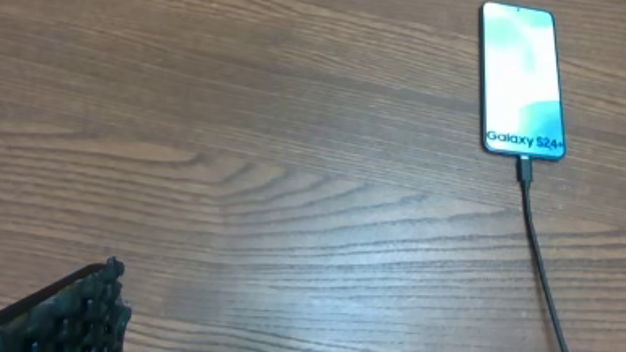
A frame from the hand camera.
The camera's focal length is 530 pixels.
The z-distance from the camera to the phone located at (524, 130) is 467 millimeters.
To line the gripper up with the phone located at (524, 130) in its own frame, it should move 131 millimeters to the right and 151 millimeters down.
